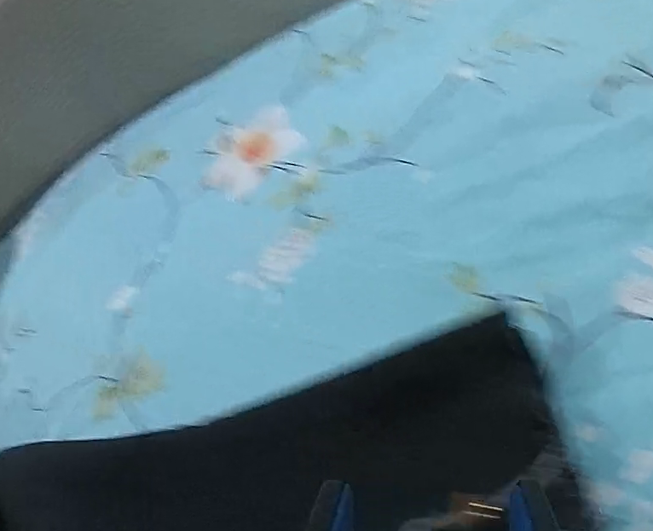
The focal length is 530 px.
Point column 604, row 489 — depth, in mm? It's 170 millimeters away.
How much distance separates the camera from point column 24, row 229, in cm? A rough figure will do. 61 centimeters.
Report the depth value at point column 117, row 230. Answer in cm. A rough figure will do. Somewhere near 49 centimeters.
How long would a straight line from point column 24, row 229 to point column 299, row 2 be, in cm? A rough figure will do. They're about 43 centimeters apart.
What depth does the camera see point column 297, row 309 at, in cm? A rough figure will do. Maybe 32 centimeters.
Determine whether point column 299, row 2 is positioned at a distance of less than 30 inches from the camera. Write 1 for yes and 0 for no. 1
